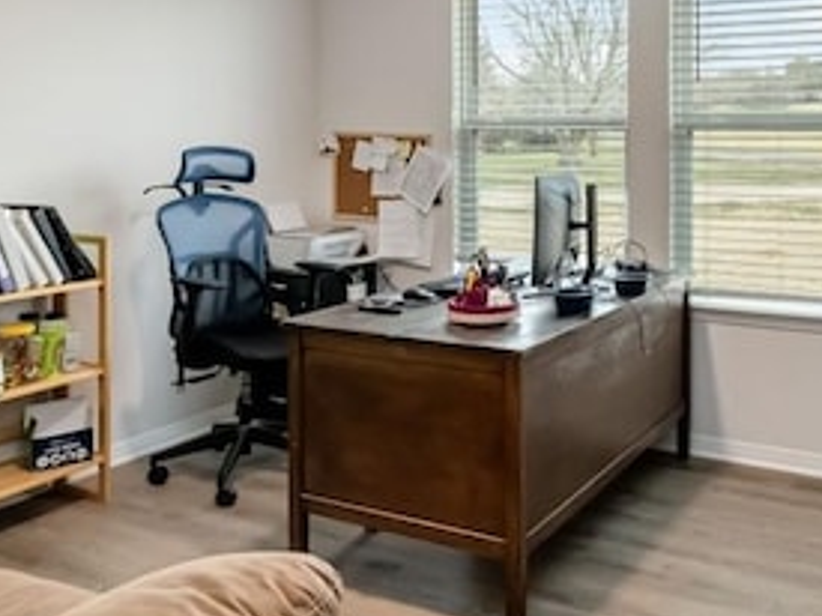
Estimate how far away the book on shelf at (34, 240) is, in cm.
307.8
